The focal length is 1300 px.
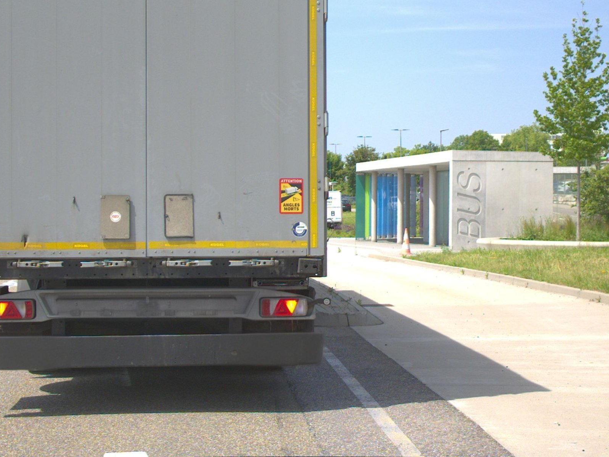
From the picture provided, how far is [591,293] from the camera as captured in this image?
20.9 metres

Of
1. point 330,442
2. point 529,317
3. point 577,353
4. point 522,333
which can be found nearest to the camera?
point 330,442

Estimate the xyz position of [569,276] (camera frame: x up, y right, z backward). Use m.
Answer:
(-0.86, 4.77, -23.48)

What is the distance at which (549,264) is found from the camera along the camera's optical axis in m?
27.5

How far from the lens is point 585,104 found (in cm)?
3430

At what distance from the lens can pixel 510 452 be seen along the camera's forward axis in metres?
7.99

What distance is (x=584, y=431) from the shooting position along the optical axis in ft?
28.8

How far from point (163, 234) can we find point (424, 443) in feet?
7.80

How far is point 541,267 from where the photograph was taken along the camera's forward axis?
87.7 ft

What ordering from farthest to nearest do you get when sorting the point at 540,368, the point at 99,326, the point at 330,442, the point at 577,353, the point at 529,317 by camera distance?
1. the point at 529,317
2. the point at 577,353
3. the point at 540,368
4. the point at 99,326
5. the point at 330,442

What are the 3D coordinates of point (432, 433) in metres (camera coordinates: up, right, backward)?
(-1.34, 0.84, -8.56)

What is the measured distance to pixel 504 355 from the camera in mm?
13236

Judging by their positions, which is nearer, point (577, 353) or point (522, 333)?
point (577, 353)

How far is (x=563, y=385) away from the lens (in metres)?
11.1

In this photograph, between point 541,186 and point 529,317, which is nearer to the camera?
point 529,317

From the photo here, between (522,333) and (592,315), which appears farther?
(592,315)

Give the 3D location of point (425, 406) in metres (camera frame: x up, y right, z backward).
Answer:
(-1.32, 0.90, -9.71)

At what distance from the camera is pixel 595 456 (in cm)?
791

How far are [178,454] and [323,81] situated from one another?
2719 millimetres

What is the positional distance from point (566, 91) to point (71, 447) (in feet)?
90.4

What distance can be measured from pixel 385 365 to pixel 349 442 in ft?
12.9

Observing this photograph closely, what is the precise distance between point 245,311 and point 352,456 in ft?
5.14

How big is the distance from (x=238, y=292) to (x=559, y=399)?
287 centimetres
